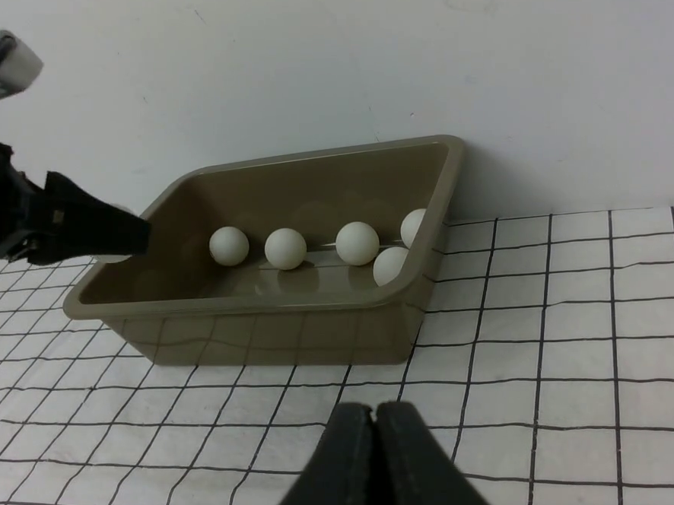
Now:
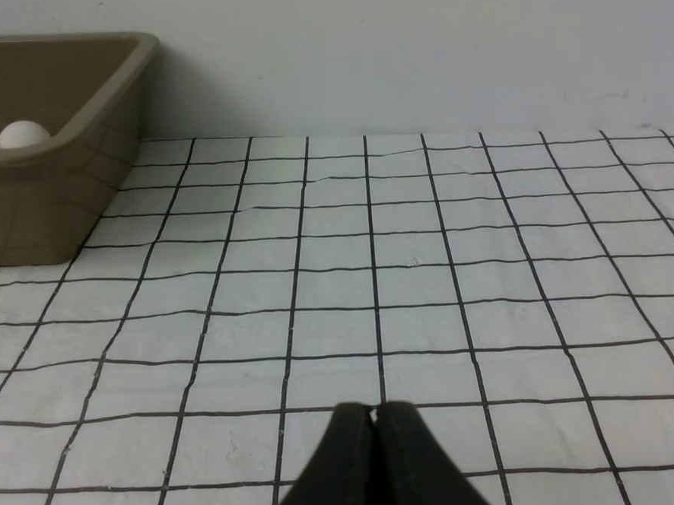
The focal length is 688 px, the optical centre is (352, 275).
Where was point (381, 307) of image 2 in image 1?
out of view
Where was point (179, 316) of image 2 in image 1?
[508, 428]
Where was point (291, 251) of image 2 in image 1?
[608, 355]
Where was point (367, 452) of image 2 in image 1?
on the gripper
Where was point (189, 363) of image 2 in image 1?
[526, 482]
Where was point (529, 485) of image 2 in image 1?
out of view
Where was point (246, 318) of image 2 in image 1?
[572, 434]
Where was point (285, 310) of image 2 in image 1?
[610, 428]
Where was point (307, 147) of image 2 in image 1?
[610, 224]
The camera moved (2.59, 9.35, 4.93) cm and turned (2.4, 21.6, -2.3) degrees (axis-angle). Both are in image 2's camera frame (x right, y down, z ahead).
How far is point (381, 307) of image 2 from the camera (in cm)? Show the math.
Match in image 1: out of view, so can't triangulate
Estimated depth ~ 39.0 cm
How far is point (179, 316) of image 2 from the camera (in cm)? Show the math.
Match in image 1: (508, 428)
Lens distortion: small
With the camera's turn undone = (508, 428) rotated by (-2.4, -21.6, 2.3) degrees = (239, 458)
Shift in y = 458 - 316 = 142 px
Pixels from centre = 458 - 275 = 183 px
Depth = (focal length * move down - pixels from centre * move ahead) / shift = (688 * 9.35 - 183 * 4.93) / 142 = (6432.8 - 902.19) / 142 = 5530.61 / 142 = 38.9 cm
